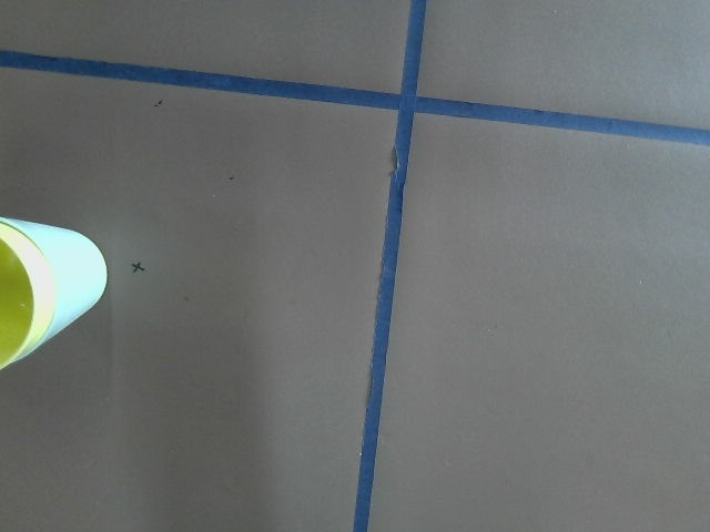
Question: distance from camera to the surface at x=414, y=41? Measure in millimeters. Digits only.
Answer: 330

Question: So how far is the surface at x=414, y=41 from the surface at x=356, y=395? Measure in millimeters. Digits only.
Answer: 237

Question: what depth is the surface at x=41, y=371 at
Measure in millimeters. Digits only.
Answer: 338

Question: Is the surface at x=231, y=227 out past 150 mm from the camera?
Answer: yes

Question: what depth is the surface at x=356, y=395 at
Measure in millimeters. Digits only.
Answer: 351

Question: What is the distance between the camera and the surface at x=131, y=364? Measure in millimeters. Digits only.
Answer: 341

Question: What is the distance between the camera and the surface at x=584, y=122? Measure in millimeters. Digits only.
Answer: 341

